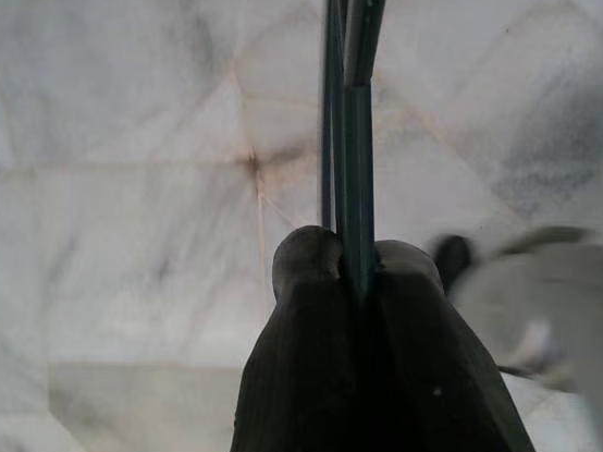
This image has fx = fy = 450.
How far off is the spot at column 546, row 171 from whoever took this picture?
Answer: ~60.0cm
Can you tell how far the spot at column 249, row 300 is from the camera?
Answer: ~67.4cm
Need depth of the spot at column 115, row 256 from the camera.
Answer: ~70.4cm
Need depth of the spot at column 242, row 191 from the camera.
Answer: ~66.6cm
